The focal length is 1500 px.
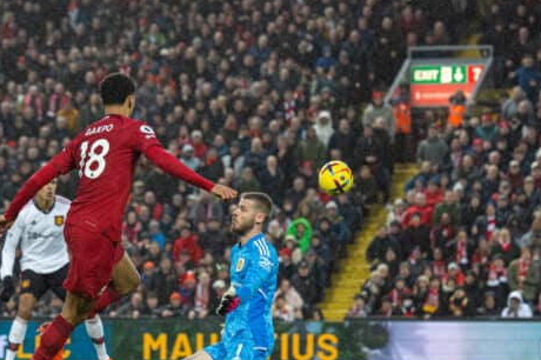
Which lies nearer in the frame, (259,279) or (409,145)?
(259,279)

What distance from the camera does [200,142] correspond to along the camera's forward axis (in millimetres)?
27387

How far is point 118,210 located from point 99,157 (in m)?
0.39

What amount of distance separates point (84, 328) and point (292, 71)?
7976mm

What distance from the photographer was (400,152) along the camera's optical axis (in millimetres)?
28126

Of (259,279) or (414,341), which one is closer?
(259,279)

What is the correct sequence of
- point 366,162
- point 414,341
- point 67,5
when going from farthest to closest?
point 67,5 > point 366,162 > point 414,341

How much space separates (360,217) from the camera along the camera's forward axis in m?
26.0

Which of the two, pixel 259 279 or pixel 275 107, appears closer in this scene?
pixel 259 279

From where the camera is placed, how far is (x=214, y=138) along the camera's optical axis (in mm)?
27765

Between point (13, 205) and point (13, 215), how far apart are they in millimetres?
108

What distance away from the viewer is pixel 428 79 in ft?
95.1

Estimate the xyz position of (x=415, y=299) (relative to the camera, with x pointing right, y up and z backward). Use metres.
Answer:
(2.20, -1.81, -22.71)

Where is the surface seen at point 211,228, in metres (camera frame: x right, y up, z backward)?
(-1.01, -0.83, -25.44)

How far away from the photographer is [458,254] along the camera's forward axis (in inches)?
916

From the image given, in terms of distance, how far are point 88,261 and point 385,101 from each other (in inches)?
721

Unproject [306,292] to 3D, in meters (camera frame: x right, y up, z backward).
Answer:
(0.58, -1.80, -24.02)

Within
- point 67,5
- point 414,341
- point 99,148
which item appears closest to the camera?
point 99,148

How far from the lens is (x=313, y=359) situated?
72.8 feet

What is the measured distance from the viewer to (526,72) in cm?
2650

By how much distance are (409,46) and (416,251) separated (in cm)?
644

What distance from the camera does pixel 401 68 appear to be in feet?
96.0

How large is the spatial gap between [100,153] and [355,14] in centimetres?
2014
